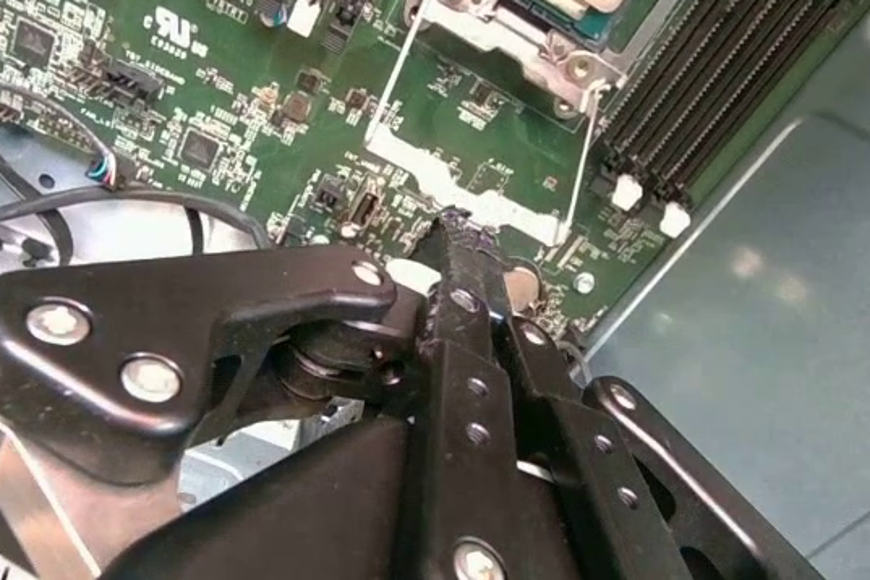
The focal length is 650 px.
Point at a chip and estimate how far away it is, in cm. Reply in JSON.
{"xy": [33, 42], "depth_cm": 20.1}
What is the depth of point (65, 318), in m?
0.070
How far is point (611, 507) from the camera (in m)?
0.080
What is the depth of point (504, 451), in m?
0.082
